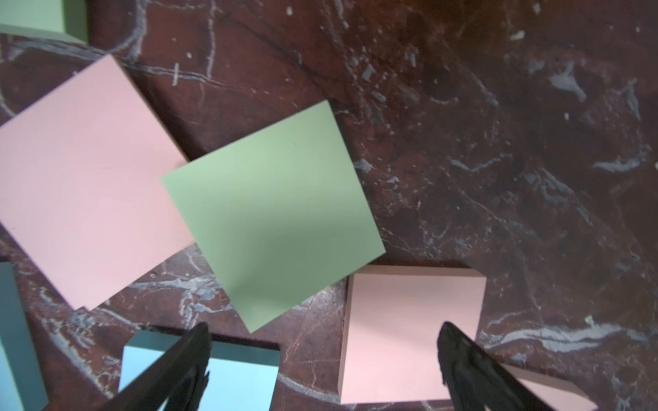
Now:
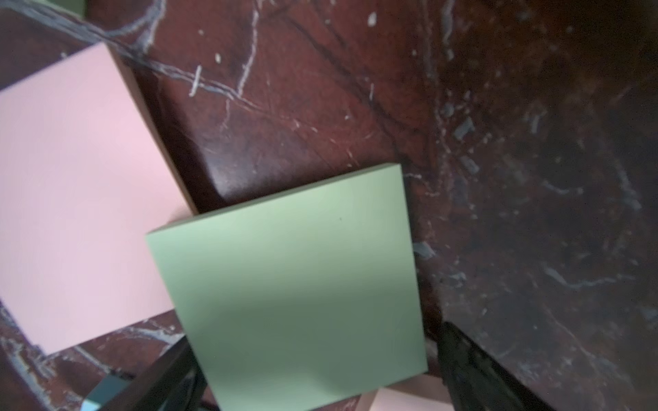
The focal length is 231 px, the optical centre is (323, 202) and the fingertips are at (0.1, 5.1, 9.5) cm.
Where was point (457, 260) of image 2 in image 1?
[389, 168]
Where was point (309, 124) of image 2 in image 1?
[262, 89]
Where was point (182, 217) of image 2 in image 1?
[184, 163]
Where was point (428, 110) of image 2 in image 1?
[341, 64]
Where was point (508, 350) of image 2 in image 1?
[444, 230]
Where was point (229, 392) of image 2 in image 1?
[246, 303]
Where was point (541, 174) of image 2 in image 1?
[427, 93]
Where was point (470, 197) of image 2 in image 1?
[385, 119]
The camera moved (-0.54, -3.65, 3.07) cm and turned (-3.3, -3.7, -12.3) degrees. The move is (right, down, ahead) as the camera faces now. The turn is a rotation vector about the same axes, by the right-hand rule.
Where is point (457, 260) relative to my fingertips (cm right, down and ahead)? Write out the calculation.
Match in image 1: (389, 168)
Lens distortion: small, but non-square pixels can throw off triangulation
Depth by eye: about 9.0 cm
Right of the camera: about 5.2 cm
Down from the camera: about 2.1 cm
From the fingertips = (right, down, depth) - fingertips = (5.2, 2.1, 9.0) - (0.1, 5.1, 9.5) = (5.1, -3.0, -0.5) cm
Between the fingers? no
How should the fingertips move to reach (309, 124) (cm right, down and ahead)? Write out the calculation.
Match in image 1: (262, 89)
Lens distortion: small, but non-square pixels can throw off triangulation
Depth by eye: about 7.8 cm
Right of the camera: about -0.5 cm
Down from the camera: about -2.5 cm
From the fingertips = (right, down, depth) - fingertips = (-0.5, -2.5, 7.8) - (0.1, 5.1, 9.5) = (-0.6, -7.6, -1.7) cm
Between the fingers? no
